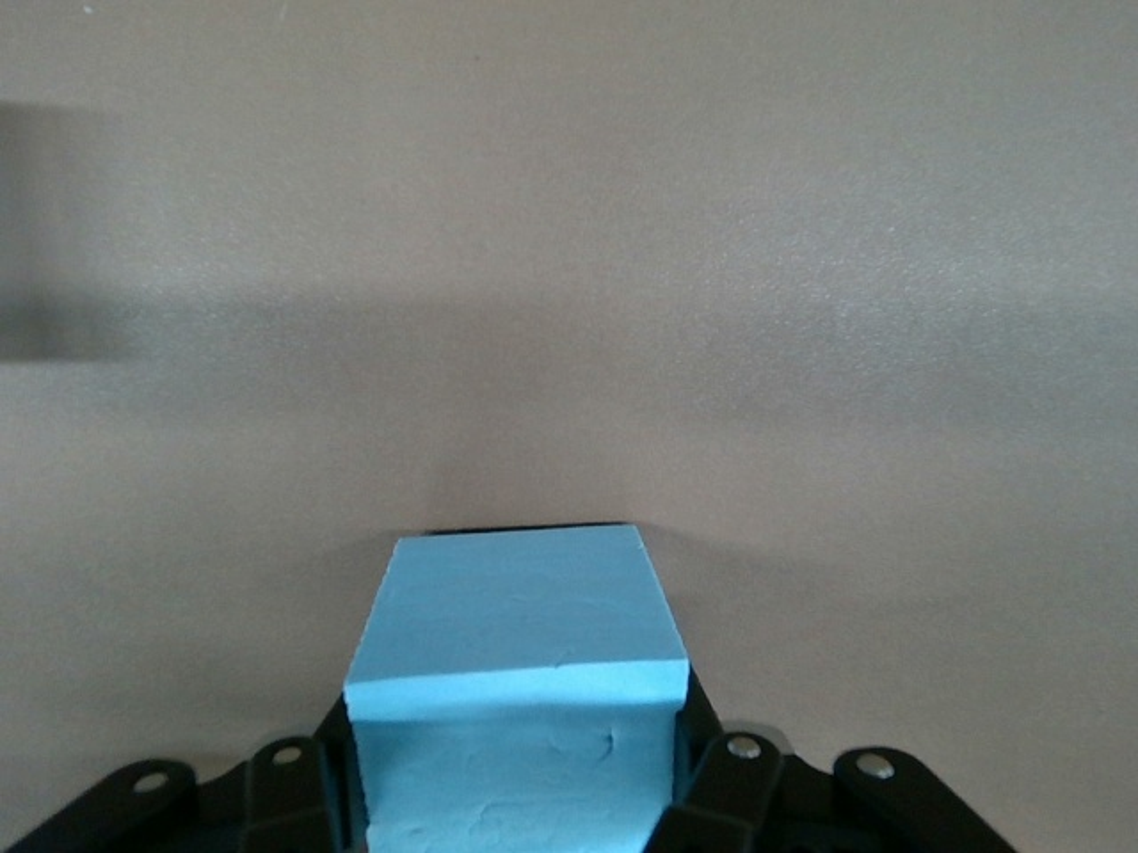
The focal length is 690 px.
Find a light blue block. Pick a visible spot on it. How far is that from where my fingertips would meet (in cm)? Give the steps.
Where the fingertips would meet: at (528, 679), depth ≈ 16.4 cm
Light blue block: at (516, 692), depth ≈ 12.2 cm
Ahead = object depth - fingertip depth = 12.2 - 16.4 = -4.2 cm
Right of the fingertips ≈ 0.1 cm
Down from the fingertips ≈ -1.3 cm
Total distance = √(ahead² + right² + down²) = √((-4.2)² + 0.1² + (-1.3)²) = 4.4 cm
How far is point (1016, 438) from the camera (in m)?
0.177
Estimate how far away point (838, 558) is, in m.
0.182
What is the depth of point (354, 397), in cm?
17.6
